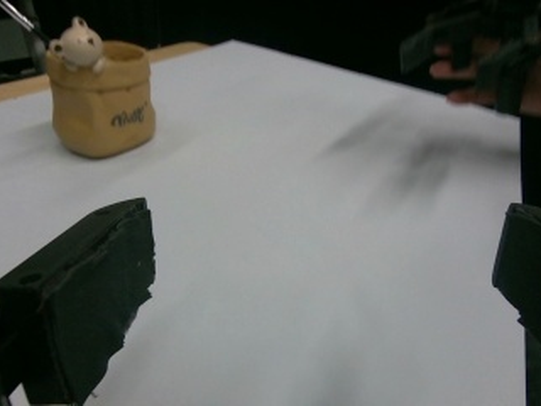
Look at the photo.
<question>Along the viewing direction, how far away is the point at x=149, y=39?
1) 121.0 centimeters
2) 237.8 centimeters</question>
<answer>2</answer>
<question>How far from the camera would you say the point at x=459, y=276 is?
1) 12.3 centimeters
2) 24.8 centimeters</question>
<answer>2</answer>
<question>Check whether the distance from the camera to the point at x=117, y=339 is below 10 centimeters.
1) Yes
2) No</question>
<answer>1</answer>
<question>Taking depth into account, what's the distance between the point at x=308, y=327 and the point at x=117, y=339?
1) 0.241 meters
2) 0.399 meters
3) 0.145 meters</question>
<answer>3</answer>
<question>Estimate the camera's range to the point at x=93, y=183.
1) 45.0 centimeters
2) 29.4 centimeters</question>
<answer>2</answer>
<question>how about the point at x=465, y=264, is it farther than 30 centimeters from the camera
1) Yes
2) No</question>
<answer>2</answer>
